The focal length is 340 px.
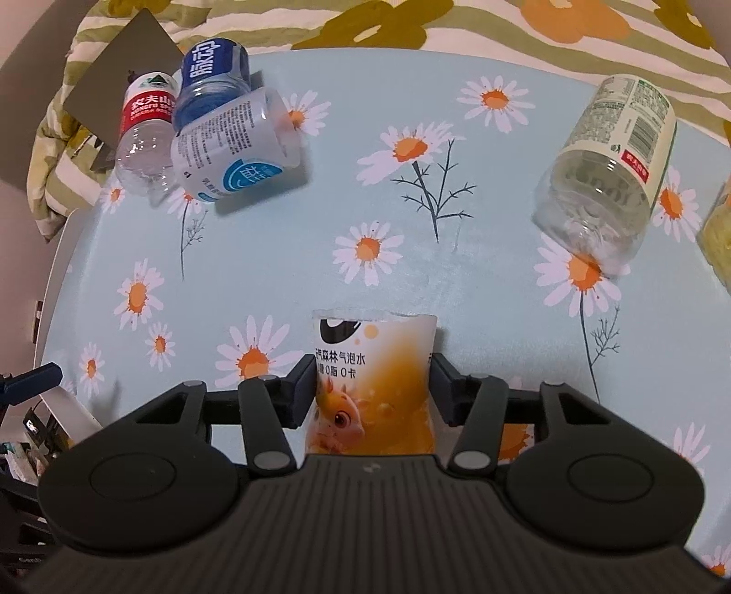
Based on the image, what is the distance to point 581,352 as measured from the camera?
0.157 meters

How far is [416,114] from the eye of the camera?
8.23 inches

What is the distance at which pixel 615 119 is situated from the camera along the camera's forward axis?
0.121 meters

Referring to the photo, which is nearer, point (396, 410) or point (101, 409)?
point (396, 410)

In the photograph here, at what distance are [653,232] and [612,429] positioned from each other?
0.173 metres

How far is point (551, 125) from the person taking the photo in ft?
0.611

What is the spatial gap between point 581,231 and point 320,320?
15.2cm

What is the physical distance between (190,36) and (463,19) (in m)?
0.712

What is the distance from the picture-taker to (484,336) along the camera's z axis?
0.171 metres

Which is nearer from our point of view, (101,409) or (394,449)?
(394,449)

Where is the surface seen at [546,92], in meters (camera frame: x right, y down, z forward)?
(0.127, -0.137, 0.192)

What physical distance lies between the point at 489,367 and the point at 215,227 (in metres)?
0.202

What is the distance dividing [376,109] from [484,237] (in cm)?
11.9

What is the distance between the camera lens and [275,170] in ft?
0.646

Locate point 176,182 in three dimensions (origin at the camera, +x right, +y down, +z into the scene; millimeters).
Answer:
(-165, -86, 248)

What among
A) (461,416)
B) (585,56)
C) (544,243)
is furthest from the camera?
(585,56)

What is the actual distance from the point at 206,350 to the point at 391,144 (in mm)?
183

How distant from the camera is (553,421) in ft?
0.217

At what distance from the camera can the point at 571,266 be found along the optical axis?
16.7cm

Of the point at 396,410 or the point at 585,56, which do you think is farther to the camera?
the point at 585,56

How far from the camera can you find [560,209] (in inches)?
6.77

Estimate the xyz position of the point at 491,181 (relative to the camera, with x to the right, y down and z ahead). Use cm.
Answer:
(7.2, -6.1, 18.8)

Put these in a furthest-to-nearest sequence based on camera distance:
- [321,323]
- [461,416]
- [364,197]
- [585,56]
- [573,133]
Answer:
[585,56], [364,197], [573,133], [321,323], [461,416]
